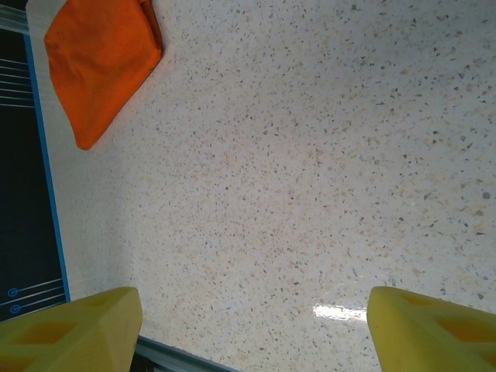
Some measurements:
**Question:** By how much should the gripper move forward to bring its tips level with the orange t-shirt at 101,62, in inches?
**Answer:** 15.3 in

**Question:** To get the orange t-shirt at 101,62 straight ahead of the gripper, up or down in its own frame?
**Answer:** up

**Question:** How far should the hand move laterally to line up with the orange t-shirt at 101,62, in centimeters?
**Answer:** 21.2 cm left

